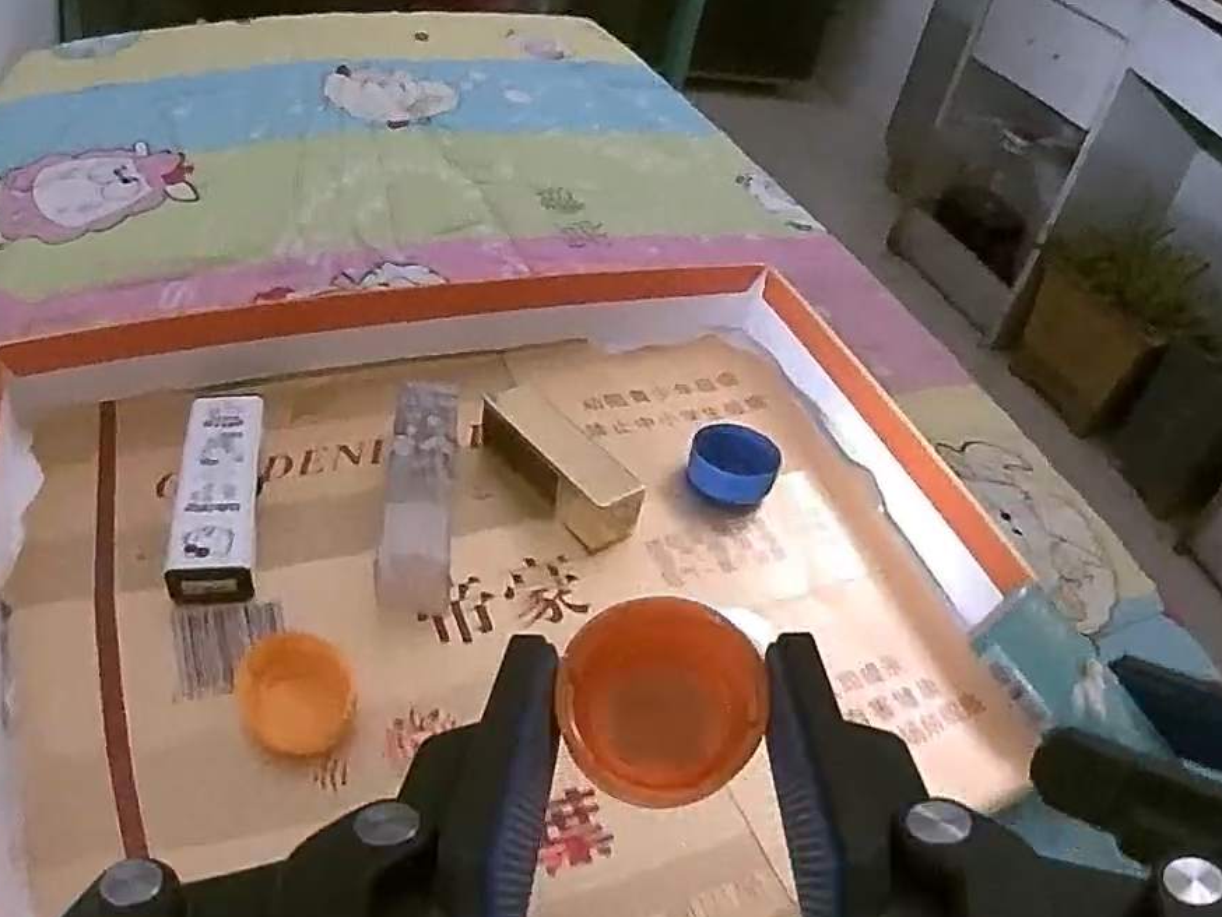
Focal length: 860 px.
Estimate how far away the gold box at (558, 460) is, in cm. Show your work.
Actual size ≈ 6.4 cm
Opposite edges: (491, 393), (631, 533)
Size in pixels = sqrt((631 - 491)^2 + (533 - 393)^2) = 198 px
Depth = focal length * actual size / size in pixels = 860 * 6.4 / 198 = 27.8 cm
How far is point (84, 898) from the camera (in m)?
0.061
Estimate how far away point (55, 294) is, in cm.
28.9
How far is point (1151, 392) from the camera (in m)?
1.203
